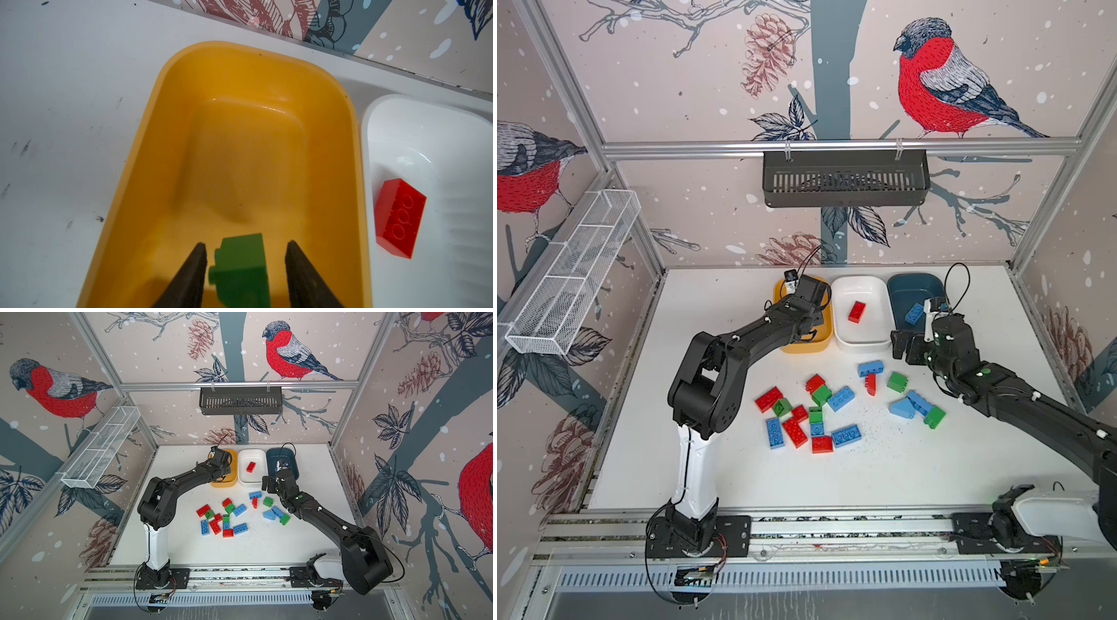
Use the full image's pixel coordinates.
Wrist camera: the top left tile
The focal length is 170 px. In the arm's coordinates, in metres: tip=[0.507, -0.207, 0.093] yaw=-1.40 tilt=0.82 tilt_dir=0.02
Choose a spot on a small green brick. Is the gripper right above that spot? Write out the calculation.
Small green brick: at (243, 263)
Going straight down, the gripper lands at: (242, 248)
Error right in the picture ~ -0.002 m
Error up in the picture ~ -0.006 m
Picture right, in the arm's axes = (cos(yaw), sin(yaw)) = (cos(-1.40), sin(-1.40)) = (0.170, -0.985)
Picture up, in the arm's axes = (-sin(yaw), cos(yaw)) = (0.985, 0.170)
Move = error right * picture right + error up * picture up = -0.002 * (0.170, -0.985) + (-0.006) * (0.985, 0.170) = (-0.006, 0.001) m
New position = tip + move = (0.507, -0.207) + (-0.006, 0.001) = (0.501, -0.206) m
Length of the move = sqrt((-0.006)**2 + 0.001**2) = 0.006 m
Lined up (within 0.02 m)? 0.006 < 0.02, so yes
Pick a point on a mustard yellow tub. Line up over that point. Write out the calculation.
Mustard yellow tub: at (354, 149)
Going straight down, the gripper lands at: (242, 248)
Error right in the picture ~ 0.089 m
Error up in the picture ~ 0.062 m
Picture right, in the arm's axes = (cos(yaw), sin(yaw)) = (cos(-1.40), sin(-1.40)) = (0.170, -0.985)
Picture up, in the arm's axes = (-sin(yaw), cos(yaw)) = (0.985, 0.170)
Move = error right * picture right + error up * picture up = 0.089 * (0.170, -0.985) + 0.062 * (0.985, 0.170) = (0.076, -0.077) m
New position = tip + move = (0.507, -0.207) + (0.076, -0.077) = (0.583, -0.284) m
Length of the move = sqrt(0.076**2 + (-0.077)**2) = 0.108 m
Lined up to begin with (within 0.02 m)? 0.108 >= 0.02, so no
